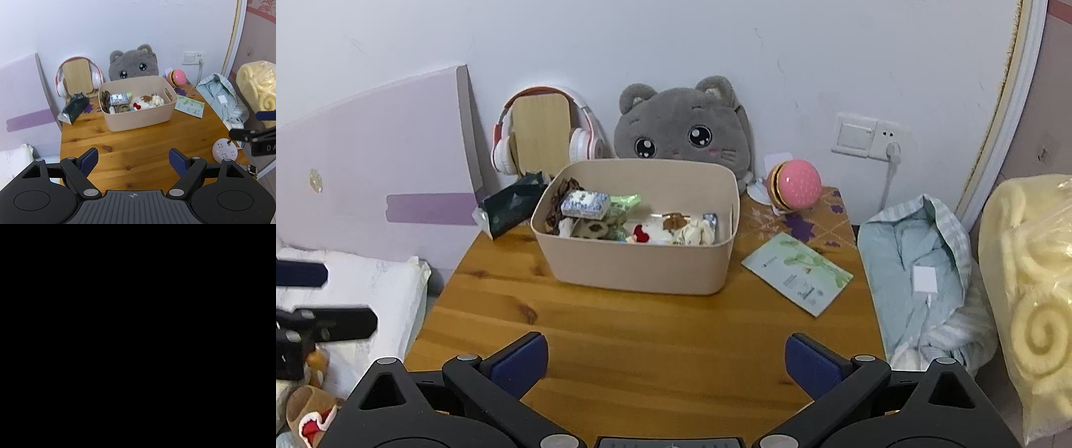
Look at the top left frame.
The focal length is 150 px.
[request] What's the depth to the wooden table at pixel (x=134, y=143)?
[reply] around 0.53 m
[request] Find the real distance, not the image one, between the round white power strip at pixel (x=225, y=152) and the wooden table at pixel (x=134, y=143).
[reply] around 0.35 m
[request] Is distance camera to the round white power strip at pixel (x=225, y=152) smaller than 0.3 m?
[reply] no
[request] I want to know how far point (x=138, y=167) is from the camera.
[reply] around 0.46 m
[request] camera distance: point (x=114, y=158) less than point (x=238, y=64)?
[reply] yes
